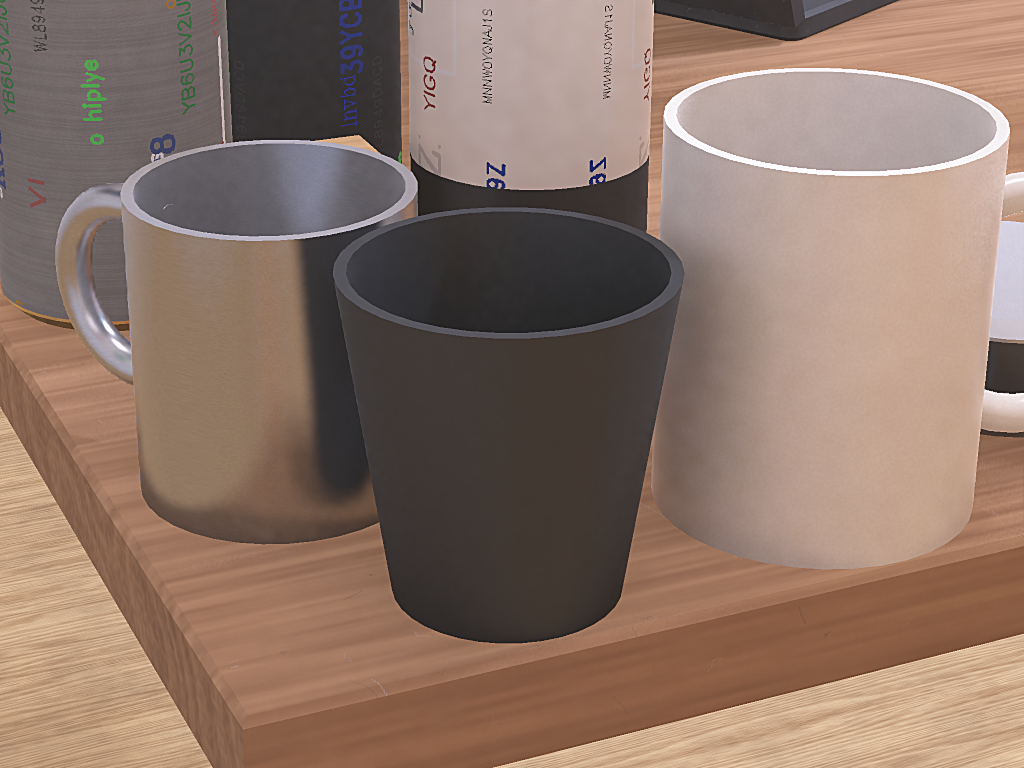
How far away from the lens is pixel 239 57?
77.9 centimetres

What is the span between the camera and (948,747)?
2.18 meters

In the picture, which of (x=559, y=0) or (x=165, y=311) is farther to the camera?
(x=559, y=0)

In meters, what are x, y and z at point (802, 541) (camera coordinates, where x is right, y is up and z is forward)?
(0.071, -0.039, 0.571)

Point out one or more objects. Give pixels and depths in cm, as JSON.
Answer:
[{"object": "mug", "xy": [239, 330], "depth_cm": 56.0}]

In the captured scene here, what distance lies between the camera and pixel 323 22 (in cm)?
76.9

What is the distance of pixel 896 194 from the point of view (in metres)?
0.53

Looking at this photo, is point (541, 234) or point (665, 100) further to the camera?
point (665, 100)

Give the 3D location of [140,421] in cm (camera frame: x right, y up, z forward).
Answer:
(-9.5, -1.0, 59.4)

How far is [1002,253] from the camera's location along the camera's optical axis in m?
0.67

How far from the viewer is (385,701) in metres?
0.52

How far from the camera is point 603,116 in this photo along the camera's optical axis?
702 mm

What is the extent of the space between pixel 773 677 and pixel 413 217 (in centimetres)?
14.3

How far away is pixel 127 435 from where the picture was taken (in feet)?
2.10

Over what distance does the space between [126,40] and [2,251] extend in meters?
0.09

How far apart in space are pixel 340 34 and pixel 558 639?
298 mm

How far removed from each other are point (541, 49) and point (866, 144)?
0.391 feet

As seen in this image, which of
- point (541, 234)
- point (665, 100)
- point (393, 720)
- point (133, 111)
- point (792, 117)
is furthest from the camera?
point (665, 100)
